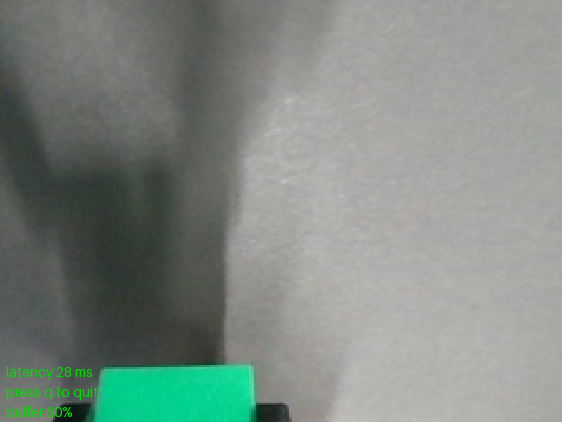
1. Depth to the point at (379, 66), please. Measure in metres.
0.156 meters
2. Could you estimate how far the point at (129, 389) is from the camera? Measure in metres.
0.152 meters
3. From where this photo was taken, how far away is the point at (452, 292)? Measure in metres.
0.199 meters
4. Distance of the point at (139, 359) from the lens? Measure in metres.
0.201 meters
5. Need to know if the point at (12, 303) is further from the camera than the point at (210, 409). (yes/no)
Yes
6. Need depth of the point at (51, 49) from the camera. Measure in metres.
0.145 meters
